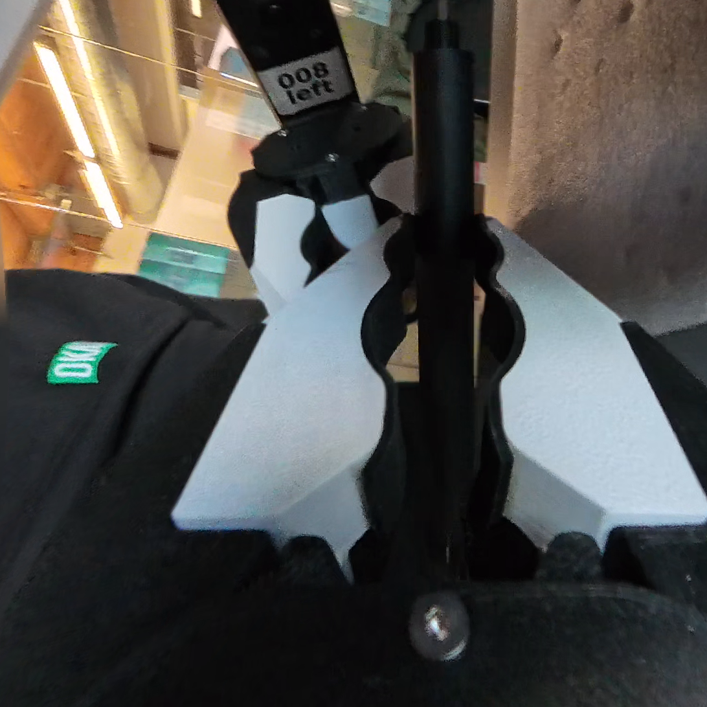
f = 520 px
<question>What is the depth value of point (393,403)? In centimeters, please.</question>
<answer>8.1 centimeters from the camera.</answer>
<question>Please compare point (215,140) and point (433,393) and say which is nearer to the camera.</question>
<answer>Point (433,393), by the look of it.</answer>
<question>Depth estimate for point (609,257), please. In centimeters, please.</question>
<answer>Somewhere near 15.8 centimeters.</answer>
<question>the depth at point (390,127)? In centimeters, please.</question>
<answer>23.3 centimeters from the camera.</answer>
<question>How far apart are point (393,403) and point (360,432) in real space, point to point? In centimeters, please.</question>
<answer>~0.7 centimeters</answer>
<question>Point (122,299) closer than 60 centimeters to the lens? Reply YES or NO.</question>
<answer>YES</answer>
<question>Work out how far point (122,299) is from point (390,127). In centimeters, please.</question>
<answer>Looks like 24.3 centimeters.</answer>
